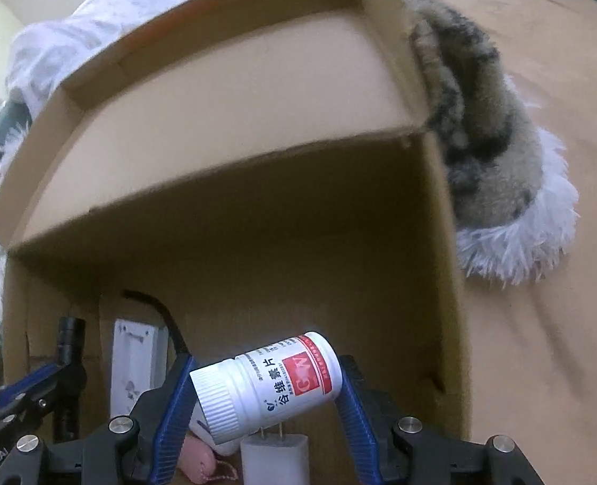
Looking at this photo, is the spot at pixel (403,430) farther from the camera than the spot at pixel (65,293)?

No

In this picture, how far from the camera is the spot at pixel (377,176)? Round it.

Maybe 0.14 m.

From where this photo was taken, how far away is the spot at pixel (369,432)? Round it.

Looks like 0.07 m.

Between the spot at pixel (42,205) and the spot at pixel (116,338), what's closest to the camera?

I'd say the spot at pixel (42,205).

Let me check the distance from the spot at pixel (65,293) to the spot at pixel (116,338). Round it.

The distance is about 0.06 m.

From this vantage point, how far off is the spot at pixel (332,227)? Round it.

The depth is 0.20 m.

